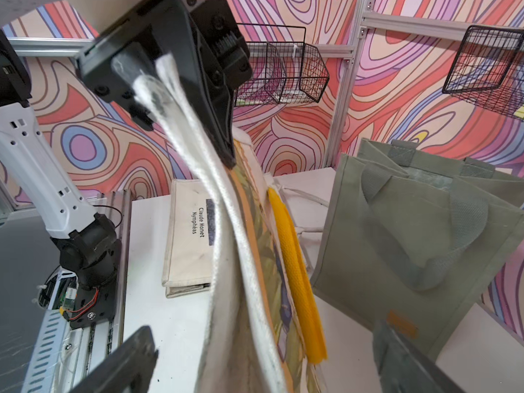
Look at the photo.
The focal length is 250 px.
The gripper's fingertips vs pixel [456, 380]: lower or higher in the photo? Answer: higher
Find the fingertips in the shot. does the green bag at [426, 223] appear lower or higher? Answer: higher
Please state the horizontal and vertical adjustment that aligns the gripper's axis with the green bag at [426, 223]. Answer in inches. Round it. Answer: right 9in; down 4in
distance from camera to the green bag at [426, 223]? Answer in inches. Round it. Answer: 14in
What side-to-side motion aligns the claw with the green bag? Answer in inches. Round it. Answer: right 9in
